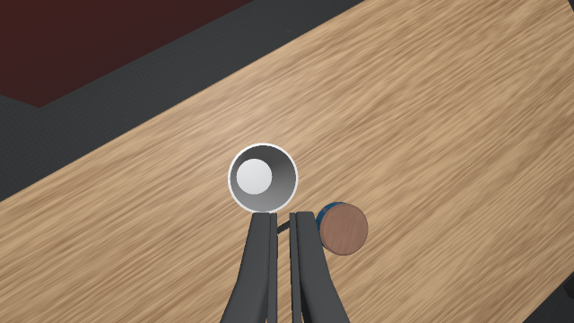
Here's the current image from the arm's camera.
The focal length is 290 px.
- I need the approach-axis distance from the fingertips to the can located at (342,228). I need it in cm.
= 26.5
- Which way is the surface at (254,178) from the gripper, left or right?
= left
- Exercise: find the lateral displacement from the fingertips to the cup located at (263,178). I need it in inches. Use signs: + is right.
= -1.2
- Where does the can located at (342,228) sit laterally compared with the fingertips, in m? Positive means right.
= 0.096
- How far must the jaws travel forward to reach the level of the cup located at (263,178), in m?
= 0.317
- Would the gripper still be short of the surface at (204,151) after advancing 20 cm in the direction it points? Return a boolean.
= True
